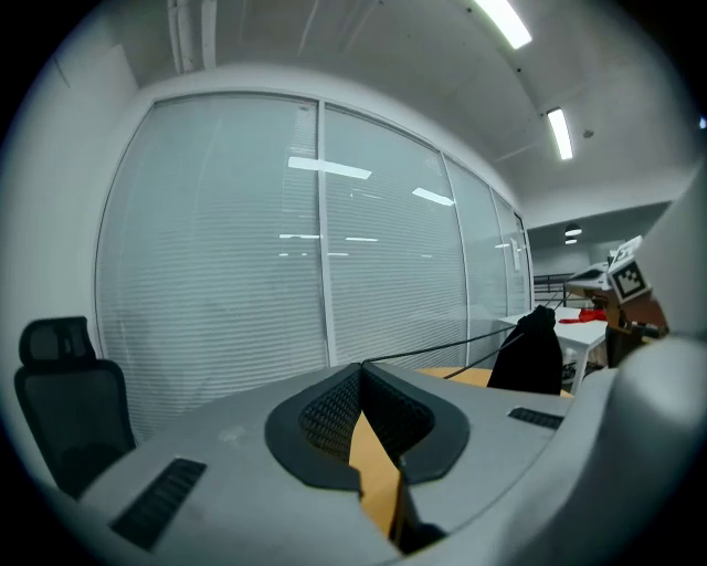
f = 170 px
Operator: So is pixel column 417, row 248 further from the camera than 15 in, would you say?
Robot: yep
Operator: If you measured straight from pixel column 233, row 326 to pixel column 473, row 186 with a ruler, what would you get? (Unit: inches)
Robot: 90.2 in
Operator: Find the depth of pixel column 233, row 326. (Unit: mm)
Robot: 529 mm
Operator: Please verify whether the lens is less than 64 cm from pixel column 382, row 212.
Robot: nope
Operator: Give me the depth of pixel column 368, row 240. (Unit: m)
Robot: 0.807 m
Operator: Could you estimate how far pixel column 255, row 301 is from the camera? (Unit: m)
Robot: 0.575 m
